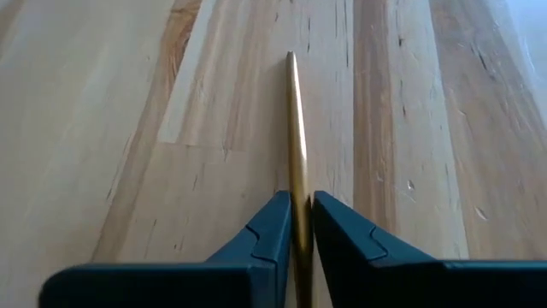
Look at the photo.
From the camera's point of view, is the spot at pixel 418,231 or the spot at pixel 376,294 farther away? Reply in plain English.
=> When the spot at pixel 376,294 and the spot at pixel 418,231 are compared by camera distance, the farther is the spot at pixel 418,231.
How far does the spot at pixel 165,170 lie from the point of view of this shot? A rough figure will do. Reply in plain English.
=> The spot at pixel 165,170 has a depth from the camera of 94 mm.
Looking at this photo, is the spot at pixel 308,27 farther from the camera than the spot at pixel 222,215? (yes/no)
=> yes
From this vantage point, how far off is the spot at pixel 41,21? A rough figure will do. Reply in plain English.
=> The spot at pixel 41,21 lies at roughly 112 mm from the camera.
